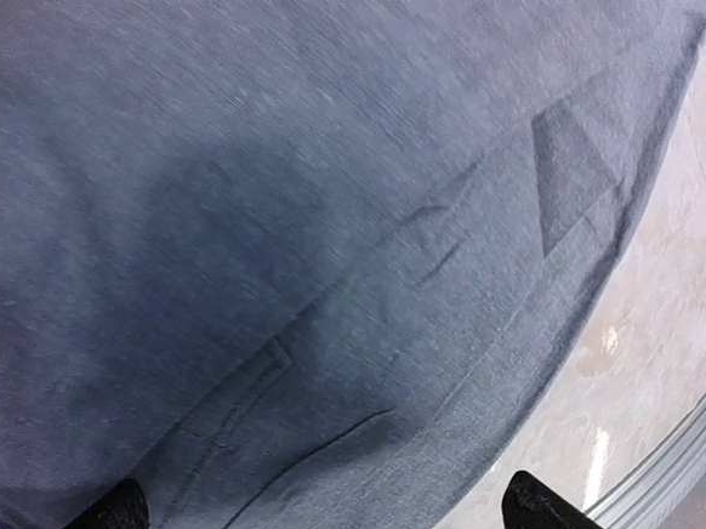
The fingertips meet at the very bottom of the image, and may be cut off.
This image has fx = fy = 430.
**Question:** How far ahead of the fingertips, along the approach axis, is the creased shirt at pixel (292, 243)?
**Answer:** 3.3cm

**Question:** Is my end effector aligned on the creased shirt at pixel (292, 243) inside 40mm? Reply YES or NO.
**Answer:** NO

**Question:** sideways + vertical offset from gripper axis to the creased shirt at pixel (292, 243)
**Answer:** 0.7cm to the left, then 5.3cm up

